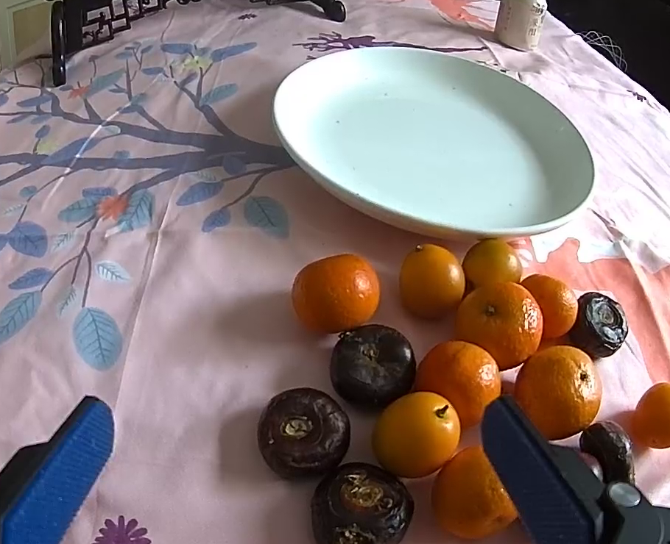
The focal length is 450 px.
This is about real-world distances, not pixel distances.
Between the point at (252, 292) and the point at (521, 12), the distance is 20.6 inches.
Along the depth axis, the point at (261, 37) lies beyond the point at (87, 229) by 8.2 inches.
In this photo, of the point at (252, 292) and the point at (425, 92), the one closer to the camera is the point at (252, 292).
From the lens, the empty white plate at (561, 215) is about 10.7 inches away.
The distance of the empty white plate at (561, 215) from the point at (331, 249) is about 6.1 inches.
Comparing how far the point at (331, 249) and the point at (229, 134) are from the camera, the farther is the point at (229, 134).
